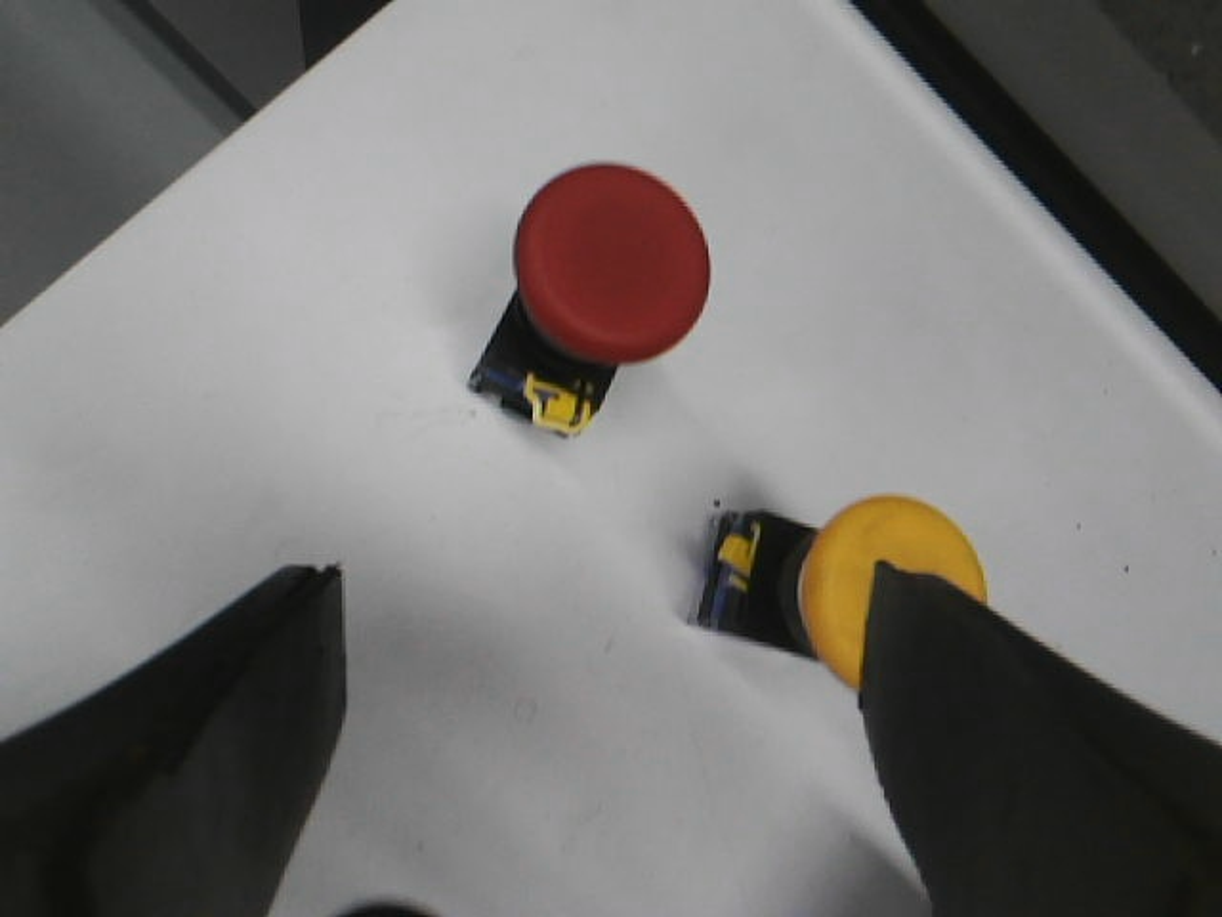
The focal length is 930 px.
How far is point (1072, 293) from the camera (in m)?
0.293
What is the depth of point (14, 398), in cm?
21.5
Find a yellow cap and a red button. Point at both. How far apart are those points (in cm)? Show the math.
Yellow cap: pixel (905, 533), depth ≈ 18.2 cm
Red button: pixel (608, 249), depth ≈ 17.5 cm
Gap across the image ≈ 7.9 cm
Depth gap = 18.2 - 17.5 = 0.7 cm
Distance = √(gap across the image² + depth gap²) = √(7.9² + 0.7²) = 7.9 cm
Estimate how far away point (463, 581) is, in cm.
23.3
